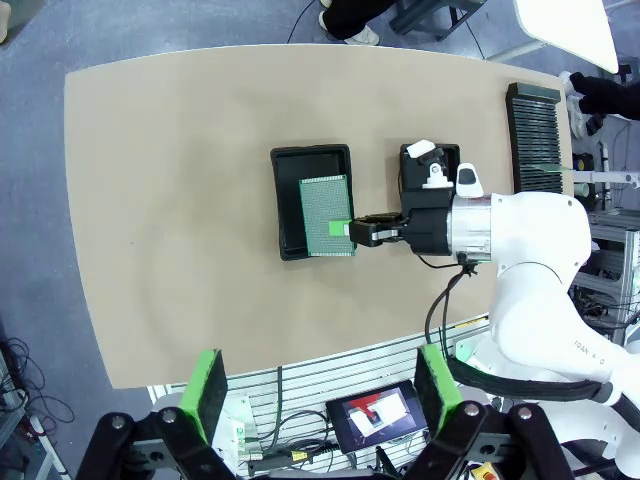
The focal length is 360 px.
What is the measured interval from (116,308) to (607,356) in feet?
2.393

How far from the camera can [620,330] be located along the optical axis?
132.8 centimetres

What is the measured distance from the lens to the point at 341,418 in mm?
830

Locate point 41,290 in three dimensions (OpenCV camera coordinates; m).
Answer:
(-1.242, 0.204, 1.257)

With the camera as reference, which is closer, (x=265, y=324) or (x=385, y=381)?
(x=265, y=324)

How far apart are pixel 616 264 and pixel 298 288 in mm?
2241

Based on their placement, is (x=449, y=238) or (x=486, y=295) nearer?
(x=449, y=238)

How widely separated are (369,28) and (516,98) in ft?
3.188

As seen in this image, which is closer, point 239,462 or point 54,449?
point 239,462

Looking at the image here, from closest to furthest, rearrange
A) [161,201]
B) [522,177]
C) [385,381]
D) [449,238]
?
[449,238]
[161,201]
[522,177]
[385,381]

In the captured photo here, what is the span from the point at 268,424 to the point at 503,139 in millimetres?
896

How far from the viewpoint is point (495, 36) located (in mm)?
1719

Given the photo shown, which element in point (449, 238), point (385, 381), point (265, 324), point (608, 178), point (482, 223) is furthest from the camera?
point (608, 178)

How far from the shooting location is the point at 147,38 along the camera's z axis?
1215mm

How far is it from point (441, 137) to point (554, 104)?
39.1cm

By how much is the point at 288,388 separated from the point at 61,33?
1666mm

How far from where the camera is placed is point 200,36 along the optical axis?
50.56 inches

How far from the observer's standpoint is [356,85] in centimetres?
62.8

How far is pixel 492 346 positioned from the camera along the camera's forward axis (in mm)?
927

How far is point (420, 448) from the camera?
980 mm

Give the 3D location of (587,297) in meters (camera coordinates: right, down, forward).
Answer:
(1.666, 0.329, 1.795)

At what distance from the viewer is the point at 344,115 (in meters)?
0.630

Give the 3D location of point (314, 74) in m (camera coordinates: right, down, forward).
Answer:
(-0.010, -0.308, 0.604)
